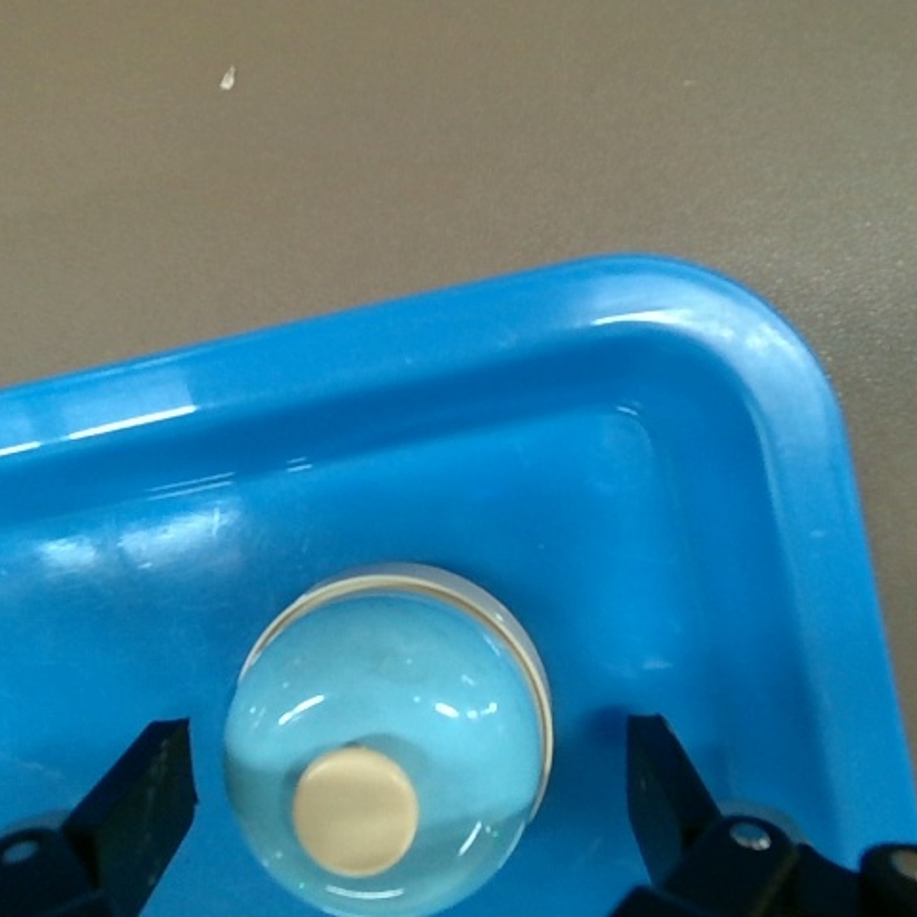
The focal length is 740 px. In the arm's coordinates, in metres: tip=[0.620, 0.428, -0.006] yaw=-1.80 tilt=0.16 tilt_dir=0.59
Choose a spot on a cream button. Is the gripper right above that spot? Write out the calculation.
Cream button: pixel (358, 803)
Spot straight below the gripper: (408, 730)
Error right in the picture ≈ 0.001 m
Error up in the picture ≈ 0.007 m (measured parallel to the ground, though from here the point appears below the landing spot)
Picture right, in the arm's axes = (cos(yaw), sin(yaw)) = (cos(-1.80), sin(-1.80)) = (-0.227, -0.974)
Picture up, in the arm's axes = (-sin(yaw), cos(yaw)) = (0.974, -0.227)
Move = error right × picture right + error up × picture up = 0.001 × (-0.227, -0.974) + 0.007 × (0.974, -0.227) = (0.007, -0.003) m
Target = tip + move = (0.620, 0.428) + (0.007, -0.003) = (0.627, 0.425) m
Distance to move = √(0.007² + (-0.003)²) = 0.008 m
Lined up (within 0.02 m)? 0.008 < 0.02, so yes
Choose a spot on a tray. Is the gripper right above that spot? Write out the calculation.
Tray: pixel (602, 438)
Spot straight below the gripper: (408, 730)
Error right in the picture ≈ 0.042 m
Error up in the picture ≈ 0.064 m
Picture right, in the arm's axes = (cos(yaw), sin(yaw)) = (cos(-1.80), sin(-1.80)) = (-0.227, -0.974)
Picture up, in the arm's axes = (-sin(yaw), cos(yaw)) = (0.974, -0.227)
Move = error right × picture right + error up × picture up = 0.042 × (-0.227, -0.974) + 0.064 × (0.974, -0.227) = (0.053, -0.055) m
Target = tip + move = (0.620, 0.428) + (0.053, -0.055) = (0.673, 0.373) m
Distance to move = √(0.053² + (-0.055)²) = 0.076 m
Lined up (within 0.02 m)? 0.076 ≥ 0.02, so no
